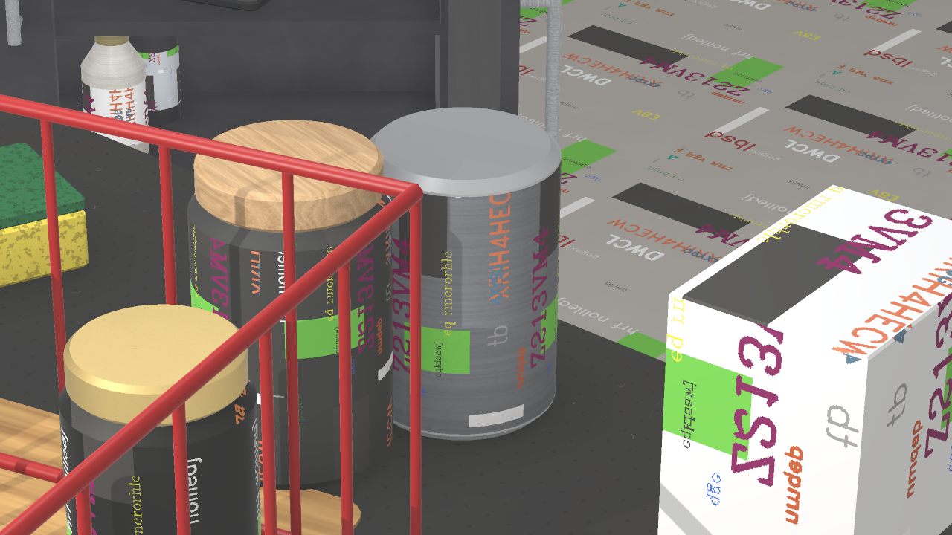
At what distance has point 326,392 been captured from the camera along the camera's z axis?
999 mm

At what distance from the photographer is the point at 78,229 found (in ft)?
3.852

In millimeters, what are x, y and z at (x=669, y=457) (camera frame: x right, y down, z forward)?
(59, 58, 846)

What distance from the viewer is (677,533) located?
85.6 cm

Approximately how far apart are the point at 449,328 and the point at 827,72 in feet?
7.074

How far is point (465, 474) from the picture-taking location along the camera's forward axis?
1036mm

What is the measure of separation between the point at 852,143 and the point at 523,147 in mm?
1967

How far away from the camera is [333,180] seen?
2.978ft

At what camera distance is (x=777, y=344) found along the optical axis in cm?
80.5

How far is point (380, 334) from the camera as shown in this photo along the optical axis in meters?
1.009

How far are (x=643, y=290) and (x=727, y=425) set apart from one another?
182.7 cm

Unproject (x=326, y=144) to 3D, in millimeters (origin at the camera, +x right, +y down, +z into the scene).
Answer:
(-54, -45, 1004)

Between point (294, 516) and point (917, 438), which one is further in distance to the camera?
point (294, 516)

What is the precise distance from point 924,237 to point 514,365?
9.10 inches

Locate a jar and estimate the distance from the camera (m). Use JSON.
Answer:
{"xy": [255, 277], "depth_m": 0.977}

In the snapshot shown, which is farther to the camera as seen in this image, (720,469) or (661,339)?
(661,339)

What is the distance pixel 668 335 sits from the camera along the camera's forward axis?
82.9cm

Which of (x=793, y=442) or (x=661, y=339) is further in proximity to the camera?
(x=661, y=339)
